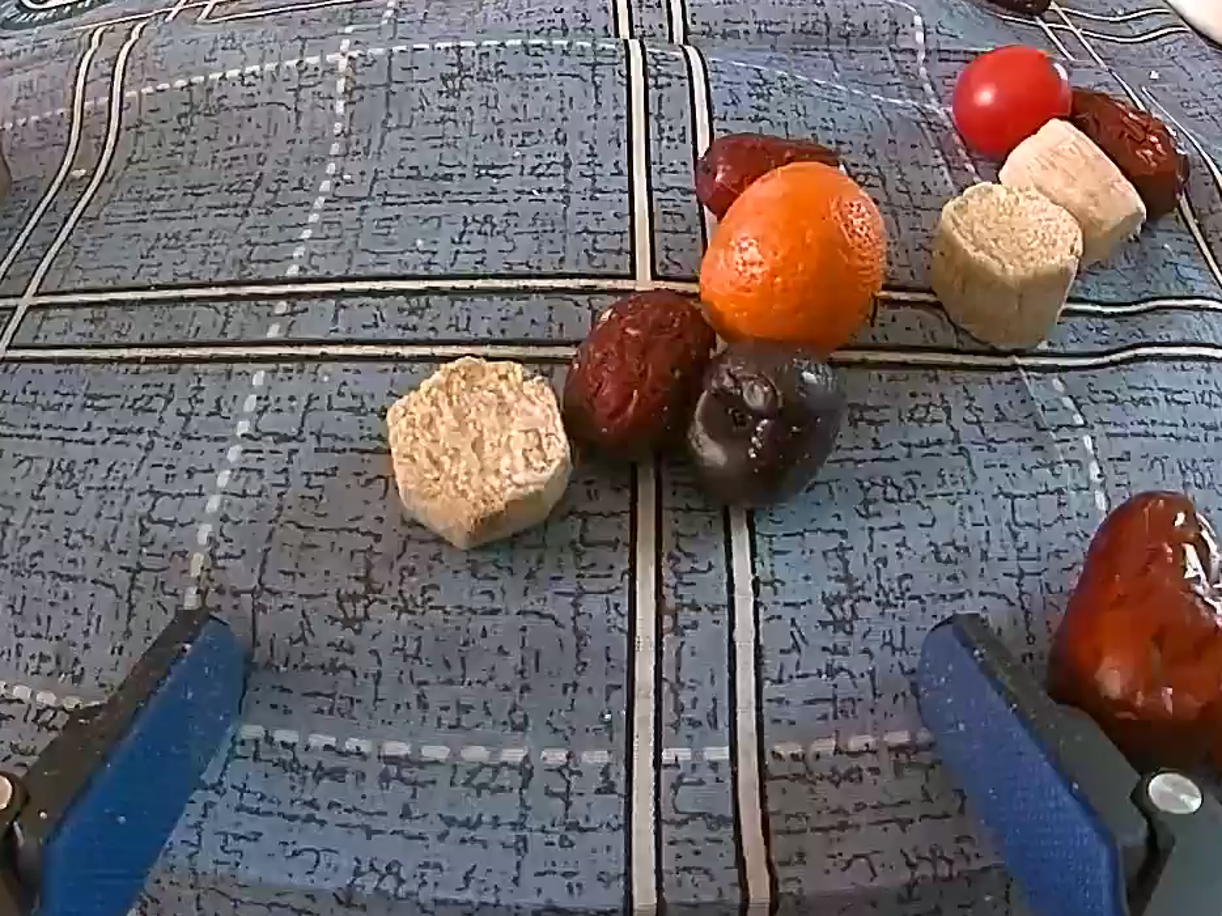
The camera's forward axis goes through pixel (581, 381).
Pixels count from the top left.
Can you work out the 3D position of the dark plum relative to the camera? Please use x right, y down, z forward and give the numbers in mm.
(27, 5, 116)
Give the position of the mandarin in the camera frame (x right, y down, z forward), in mm.
(33, -18, 123)
